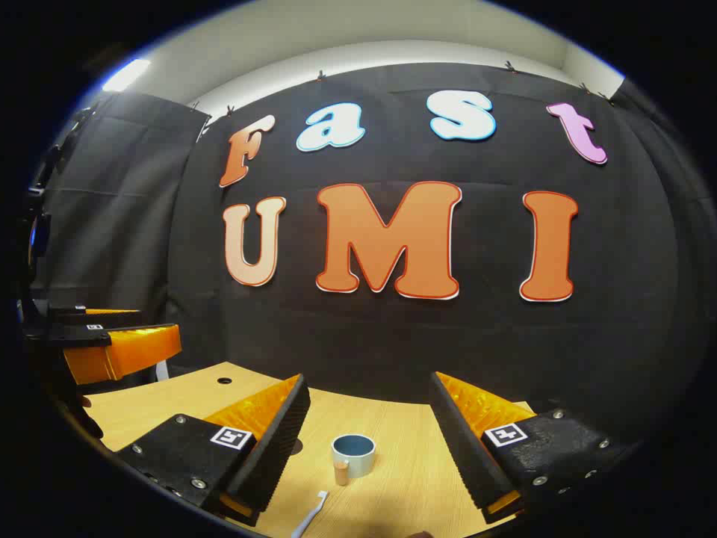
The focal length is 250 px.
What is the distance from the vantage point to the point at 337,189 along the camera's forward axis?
24.33 inches

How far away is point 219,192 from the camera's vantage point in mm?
801

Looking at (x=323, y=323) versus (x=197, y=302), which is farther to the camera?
(x=197, y=302)

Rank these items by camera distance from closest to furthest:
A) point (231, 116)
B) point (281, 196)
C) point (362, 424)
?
point (362, 424) → point (281, 196) → point (231, 116)

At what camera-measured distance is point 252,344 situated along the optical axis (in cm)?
73.6

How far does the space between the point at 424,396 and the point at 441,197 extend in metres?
0.600

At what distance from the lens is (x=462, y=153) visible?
1.682ft

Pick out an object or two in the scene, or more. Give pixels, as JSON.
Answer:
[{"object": "cup", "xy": [353, 453]}, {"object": "toothbrush", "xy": [303, 525]}]

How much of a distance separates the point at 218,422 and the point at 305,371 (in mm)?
672

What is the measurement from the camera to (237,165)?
76.7 centimetres

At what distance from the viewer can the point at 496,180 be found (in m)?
0.484

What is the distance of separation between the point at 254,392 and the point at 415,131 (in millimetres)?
997

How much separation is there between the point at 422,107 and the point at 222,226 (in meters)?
0.830

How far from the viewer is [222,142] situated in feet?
2.621

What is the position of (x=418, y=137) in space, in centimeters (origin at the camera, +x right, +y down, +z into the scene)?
(16.2, -41.1, 55.3)

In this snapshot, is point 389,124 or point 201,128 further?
point 201,128

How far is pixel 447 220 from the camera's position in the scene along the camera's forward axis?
52.4 centimetres

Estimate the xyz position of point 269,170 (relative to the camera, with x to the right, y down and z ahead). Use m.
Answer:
(-0.299, -0.377, 0.707)
